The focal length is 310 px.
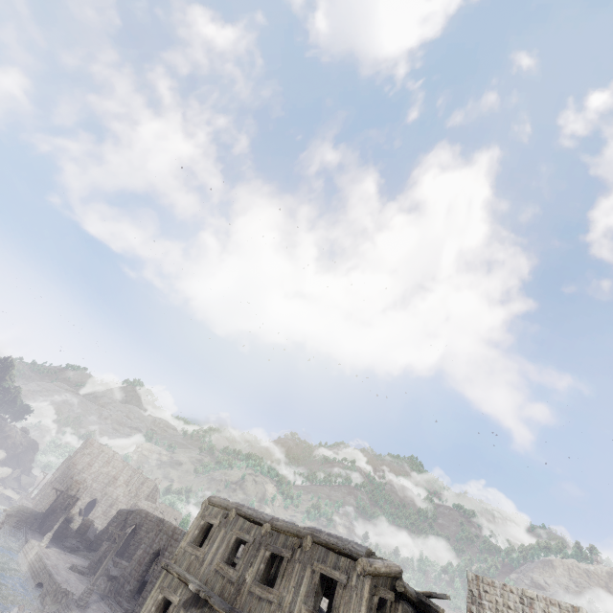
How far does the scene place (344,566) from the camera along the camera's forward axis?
9.80 m

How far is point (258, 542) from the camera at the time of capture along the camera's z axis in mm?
12070

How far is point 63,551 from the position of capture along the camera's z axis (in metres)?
38.0

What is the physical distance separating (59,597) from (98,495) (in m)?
43.1

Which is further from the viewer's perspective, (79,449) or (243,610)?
(79,449)

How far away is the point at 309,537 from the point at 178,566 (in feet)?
21.9

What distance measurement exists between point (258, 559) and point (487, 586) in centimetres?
1792

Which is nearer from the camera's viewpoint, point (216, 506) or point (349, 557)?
point (349, 557)

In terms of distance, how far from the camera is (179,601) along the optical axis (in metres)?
11.9

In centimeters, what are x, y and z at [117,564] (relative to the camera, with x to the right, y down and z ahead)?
(-2118, 2890, 3431)

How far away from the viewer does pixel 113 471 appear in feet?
205

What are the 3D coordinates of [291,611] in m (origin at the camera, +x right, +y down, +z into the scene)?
(-0.47, 9.63, 9.67)

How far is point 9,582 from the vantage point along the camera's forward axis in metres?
26.2

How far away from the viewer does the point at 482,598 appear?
1952 cm

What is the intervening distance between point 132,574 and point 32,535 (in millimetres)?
19172

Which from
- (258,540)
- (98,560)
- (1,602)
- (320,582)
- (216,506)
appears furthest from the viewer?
(98,560)

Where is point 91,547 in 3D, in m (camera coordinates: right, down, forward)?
(-29.95, 33.55, 42.69)

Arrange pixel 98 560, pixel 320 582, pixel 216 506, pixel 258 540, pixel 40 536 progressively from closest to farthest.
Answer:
pixel 320 582 < pixel 258 540 < pixel 216 506 < pixel 98 560 < pixel 40 536

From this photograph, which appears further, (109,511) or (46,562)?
(109,511)

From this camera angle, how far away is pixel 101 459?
203 feet

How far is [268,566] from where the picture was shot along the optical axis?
11258mm

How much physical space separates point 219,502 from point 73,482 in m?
48.3

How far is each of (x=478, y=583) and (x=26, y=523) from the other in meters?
54.1
